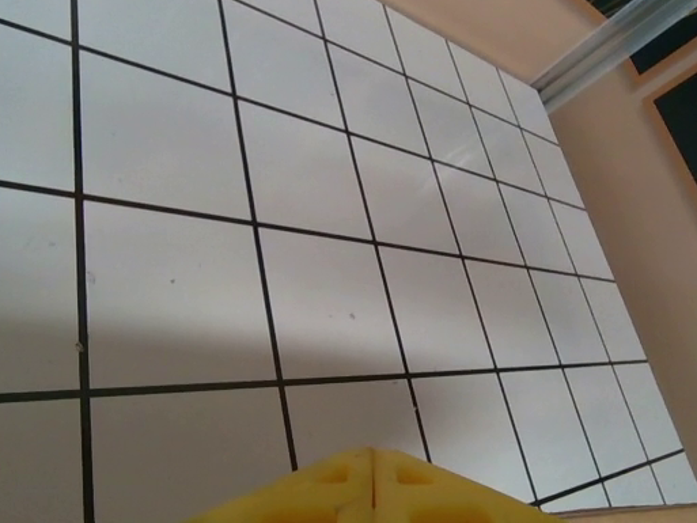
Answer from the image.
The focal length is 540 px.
Find the distance between the spot at (449,170) and the camera. Reply in plain English. -> It's roughly 20.0 in from the lens.
Find the distance between the spot at (362,87) and the camera. Reply in plain English. -> It's roughly 18.8 in from the lens.
Find the distance between the spot at (632,88) and the camera. Reply in plain English. -> It's roughly 28.5 in from the lens.
Find the distance between the spot at (177,76) and the camera. Reply in plain English. -> It's roughly 13.7 in from the lens.
Find the distance between the spot at (271,65) and the camera. Reply in plain English. -> It's roughly 16.2 in from the lens.
Find the distance between the spot at (90,231) and the camera. Reply in plain English. -> It's roughly 10.5 in from the lens.
distance from camera to the spot at (197,45)? Reply in plain English. -> Roughly 14.7 in.
